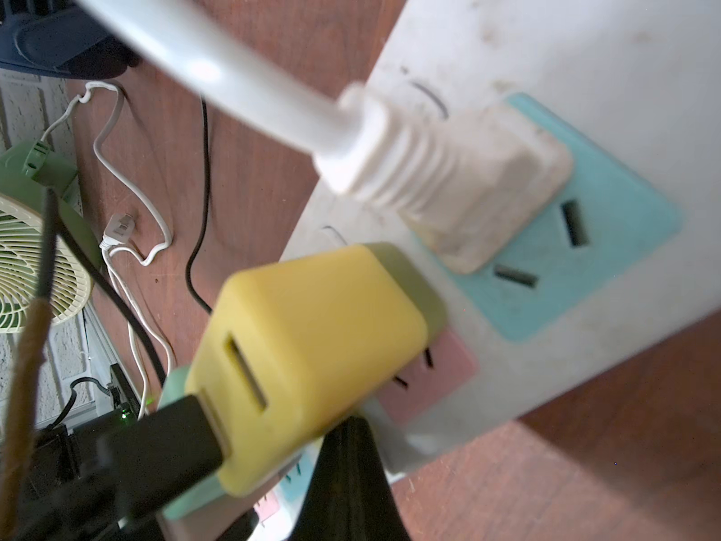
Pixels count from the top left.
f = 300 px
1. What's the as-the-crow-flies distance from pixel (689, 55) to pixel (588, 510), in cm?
10.4
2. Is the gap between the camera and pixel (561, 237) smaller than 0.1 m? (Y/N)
Y
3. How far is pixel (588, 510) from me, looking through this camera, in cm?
8.8
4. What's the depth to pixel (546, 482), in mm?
94
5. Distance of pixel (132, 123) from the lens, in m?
0.255
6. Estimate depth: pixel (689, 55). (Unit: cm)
5.0
